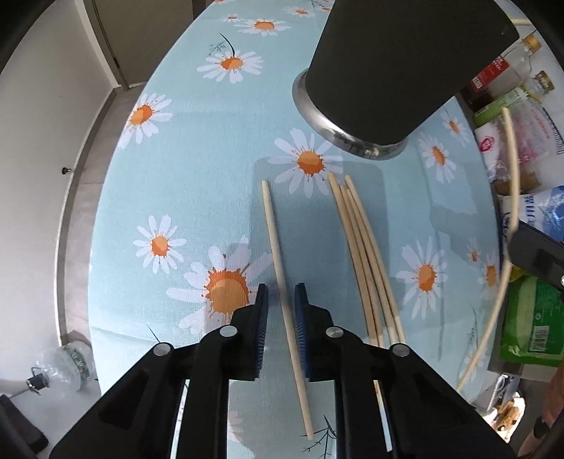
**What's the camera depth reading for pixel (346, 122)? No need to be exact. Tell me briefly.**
Looks like 14 centimeters.

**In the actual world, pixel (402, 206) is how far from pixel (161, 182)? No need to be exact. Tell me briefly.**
approx 18 centimeters

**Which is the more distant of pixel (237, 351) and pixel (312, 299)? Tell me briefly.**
It's pixel (312, 299).

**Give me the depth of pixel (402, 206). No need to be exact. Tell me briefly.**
It's about 16 centimeters away.

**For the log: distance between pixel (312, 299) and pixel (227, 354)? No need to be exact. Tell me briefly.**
Somewhere around 8 centimeters.

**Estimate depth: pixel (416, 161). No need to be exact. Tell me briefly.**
Maybe 17 centimeters.

